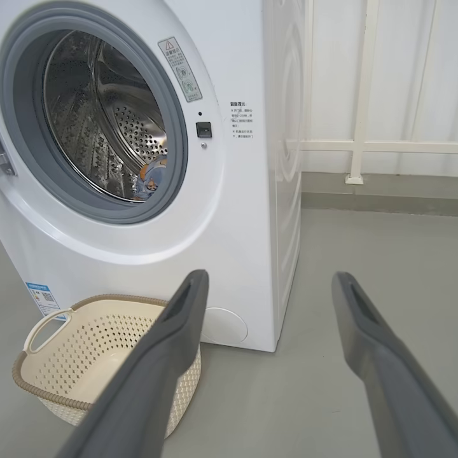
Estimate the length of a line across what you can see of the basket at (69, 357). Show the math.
True span ≈ 22.1 cm
Edges: (39, 399), (115, 294)
Span in the image = √((115 − 39)² + (399 − 294)²) = 130 px
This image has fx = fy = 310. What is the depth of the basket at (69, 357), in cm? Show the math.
Distance from the camera = focal length × true span ÷ span in the image = 310 × 22.1 ÷ 130 = 52.7 cm
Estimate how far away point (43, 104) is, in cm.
54.9
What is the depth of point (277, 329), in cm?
60.3
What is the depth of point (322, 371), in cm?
58.7
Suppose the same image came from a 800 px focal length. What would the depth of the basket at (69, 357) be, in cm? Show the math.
Distance from the camera = focal length × true span ÷ span in the image = 800 × 22.1 ÷ 130 = 136.0 cm
